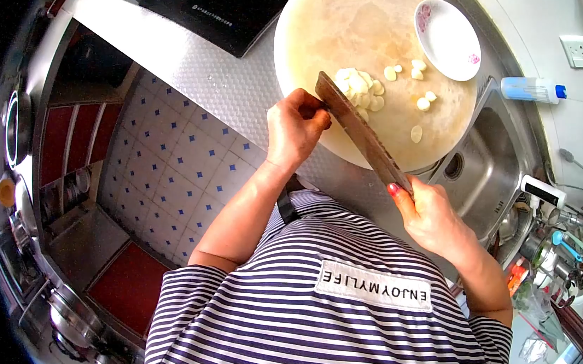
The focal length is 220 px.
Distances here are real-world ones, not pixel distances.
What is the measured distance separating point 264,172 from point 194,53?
270 millimetres

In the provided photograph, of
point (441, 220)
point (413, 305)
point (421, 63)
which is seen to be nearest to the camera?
point (413, 305)

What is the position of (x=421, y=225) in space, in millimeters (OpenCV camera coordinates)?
(150, 51, 217)

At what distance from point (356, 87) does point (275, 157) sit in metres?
0.17

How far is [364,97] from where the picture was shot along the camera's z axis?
1.011 feet

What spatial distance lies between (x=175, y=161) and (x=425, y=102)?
4.285 ft

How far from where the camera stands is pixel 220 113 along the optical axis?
1.162 ft

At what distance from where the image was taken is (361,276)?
0.20 meters

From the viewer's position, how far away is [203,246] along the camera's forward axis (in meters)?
0.28

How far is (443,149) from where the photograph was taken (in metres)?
0.35

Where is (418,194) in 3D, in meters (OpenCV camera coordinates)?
(0.150, 0.015, 0.225)

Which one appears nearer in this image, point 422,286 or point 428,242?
point 422,286

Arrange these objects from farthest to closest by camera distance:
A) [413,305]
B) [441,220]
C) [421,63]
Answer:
1. [421,63]
2. [441,220]
3. [413,305]

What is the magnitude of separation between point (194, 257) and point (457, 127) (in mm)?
528

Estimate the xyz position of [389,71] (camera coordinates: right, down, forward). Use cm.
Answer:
(16.1, -19.1, 31.0)

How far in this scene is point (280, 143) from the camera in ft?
0.90

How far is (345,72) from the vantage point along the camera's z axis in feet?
1.00

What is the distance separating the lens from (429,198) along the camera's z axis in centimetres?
21.3

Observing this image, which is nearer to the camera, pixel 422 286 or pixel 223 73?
pixel 422 286

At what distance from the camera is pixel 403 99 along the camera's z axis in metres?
0.33

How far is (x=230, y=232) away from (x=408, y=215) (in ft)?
0.77

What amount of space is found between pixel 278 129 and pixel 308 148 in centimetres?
4.5
